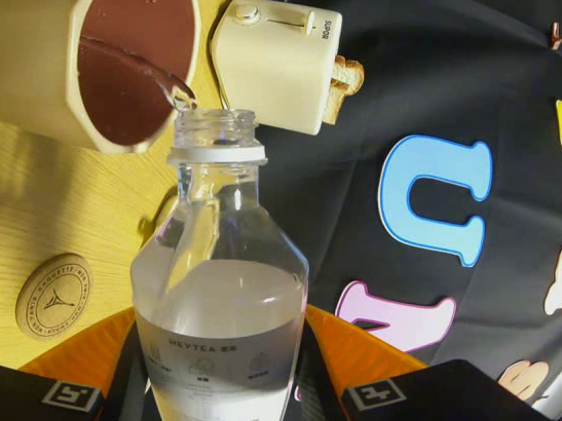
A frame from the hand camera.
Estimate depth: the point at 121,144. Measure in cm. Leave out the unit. 9.1
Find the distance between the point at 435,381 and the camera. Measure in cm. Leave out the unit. 7.8
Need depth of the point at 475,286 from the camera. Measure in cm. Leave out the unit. 68.5
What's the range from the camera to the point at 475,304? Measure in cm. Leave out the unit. 67.9
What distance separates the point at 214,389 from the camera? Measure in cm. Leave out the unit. 9.7
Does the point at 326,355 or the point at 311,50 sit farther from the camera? point at 311,50
